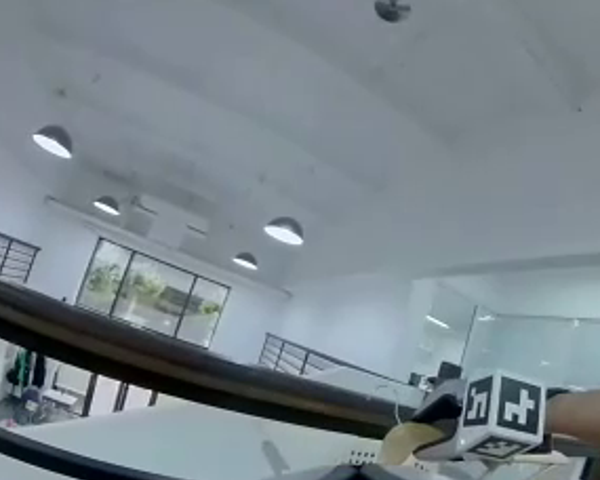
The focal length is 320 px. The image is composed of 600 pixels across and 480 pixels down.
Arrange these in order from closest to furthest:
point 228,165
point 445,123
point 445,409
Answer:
1. point 445,409
2. point 445,123
3. point 228,165

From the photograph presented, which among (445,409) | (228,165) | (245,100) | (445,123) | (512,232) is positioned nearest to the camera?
(445,409)

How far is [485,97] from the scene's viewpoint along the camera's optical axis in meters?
2.685

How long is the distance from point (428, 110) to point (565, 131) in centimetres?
138.8

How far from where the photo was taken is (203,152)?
17.399 ft

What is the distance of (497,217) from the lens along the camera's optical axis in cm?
244.7

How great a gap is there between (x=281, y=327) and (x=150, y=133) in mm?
4177

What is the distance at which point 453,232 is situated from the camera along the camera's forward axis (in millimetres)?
2907

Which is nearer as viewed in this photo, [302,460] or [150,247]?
[302,460]

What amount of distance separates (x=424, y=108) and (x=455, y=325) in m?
2.881

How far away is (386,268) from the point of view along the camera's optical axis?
12.231 ft

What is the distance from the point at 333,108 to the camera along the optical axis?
3.660m

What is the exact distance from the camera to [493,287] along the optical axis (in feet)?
13.108

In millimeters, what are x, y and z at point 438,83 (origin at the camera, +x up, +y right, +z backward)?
(1541, 1248, -2801)

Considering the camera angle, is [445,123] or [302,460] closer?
[302,460]

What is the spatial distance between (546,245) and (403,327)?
77.12 inches

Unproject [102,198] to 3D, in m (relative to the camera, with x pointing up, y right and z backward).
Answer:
(0.881, -3.727, -5.820)

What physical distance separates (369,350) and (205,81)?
154.87 inches

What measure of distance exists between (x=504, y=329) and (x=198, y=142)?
5.378m

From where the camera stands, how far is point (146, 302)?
597.9 cm

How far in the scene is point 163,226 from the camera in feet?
20.138

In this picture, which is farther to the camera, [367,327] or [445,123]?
[367,327]

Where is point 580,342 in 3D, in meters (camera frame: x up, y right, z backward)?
(-1.052, 3.234, -2.704)
